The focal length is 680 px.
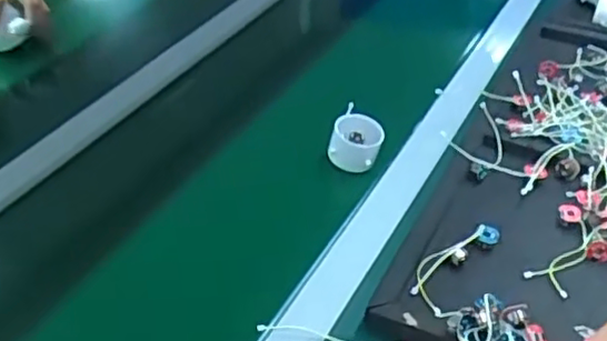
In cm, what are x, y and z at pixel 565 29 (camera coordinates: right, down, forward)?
(34.4, -18.5, 90.8)

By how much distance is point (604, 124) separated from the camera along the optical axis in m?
0.704

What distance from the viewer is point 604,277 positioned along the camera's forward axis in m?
0.561

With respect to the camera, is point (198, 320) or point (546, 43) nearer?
point (198, 320)

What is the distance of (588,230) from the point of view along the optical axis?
60.3 cm

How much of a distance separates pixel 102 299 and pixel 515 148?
443mm

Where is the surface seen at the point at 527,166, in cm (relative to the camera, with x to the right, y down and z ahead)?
(21.7, -0.4, 66.2)

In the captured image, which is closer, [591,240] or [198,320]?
[591,240]

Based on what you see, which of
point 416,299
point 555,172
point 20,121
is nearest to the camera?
point 416,299

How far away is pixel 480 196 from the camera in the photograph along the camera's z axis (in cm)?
64.1

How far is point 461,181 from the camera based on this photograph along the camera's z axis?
0.658 m

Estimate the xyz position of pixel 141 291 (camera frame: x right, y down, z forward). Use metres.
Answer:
(-0.166, 0.125, 0.685)

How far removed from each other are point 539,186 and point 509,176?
0.031 m

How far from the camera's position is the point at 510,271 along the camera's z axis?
0.566 m

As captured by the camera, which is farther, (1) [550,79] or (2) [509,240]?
(1) [550,79]

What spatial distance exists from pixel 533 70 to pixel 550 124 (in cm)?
15.8

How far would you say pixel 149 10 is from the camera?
1145 mm

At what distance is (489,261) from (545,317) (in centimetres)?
6.4

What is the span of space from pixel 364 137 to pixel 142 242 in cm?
25.2

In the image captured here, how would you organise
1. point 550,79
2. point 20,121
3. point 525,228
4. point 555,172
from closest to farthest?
1. point 525,228
2. point 555,172
3. point 550,79
4. point 20,121

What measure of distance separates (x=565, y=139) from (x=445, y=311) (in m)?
0.259

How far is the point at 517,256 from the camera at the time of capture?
0.580 metres

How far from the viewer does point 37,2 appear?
0.893m
